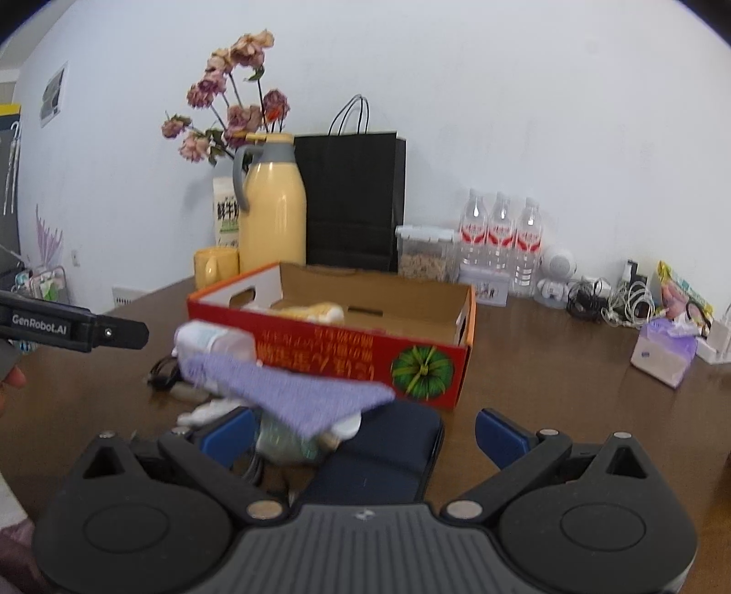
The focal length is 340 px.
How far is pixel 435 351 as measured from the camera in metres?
0.303

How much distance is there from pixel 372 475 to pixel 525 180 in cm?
72.5

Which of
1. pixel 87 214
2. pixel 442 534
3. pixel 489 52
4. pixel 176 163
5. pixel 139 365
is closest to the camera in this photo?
pixel 442 534

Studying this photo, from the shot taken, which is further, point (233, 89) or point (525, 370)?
point (233, 89)

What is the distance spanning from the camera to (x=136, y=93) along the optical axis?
84.1 centimetres

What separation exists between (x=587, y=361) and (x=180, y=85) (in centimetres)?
134.9

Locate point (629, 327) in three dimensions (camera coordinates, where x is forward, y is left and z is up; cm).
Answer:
(58.2, -57.6, 0.4)

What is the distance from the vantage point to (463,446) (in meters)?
0.276

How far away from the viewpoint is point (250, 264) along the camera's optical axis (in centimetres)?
64.0

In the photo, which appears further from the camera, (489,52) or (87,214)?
(87,214)

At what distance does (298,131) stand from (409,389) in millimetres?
755

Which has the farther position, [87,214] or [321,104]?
[87,214]

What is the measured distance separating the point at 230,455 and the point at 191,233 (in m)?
1.076

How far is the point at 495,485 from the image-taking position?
6.4 cm

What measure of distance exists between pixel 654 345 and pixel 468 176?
534mm

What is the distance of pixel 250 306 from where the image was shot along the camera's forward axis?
1.676ft

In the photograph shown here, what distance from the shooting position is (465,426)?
30.2 cm

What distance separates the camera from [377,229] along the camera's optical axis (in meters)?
0.689

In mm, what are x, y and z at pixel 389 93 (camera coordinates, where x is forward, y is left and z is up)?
(672, -56, 564)

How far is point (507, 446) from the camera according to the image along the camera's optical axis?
10.3cm

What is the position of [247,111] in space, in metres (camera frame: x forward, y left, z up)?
(0.577, 0.251, 0.459)

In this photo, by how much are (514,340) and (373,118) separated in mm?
606

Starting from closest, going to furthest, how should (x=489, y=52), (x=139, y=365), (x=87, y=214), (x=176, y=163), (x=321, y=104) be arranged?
1. (x=139, y=365)
2. (x=489, y=52)
3. (x=321, y=104)
4. (x=176, y=163)
5. (x=87, y=214)
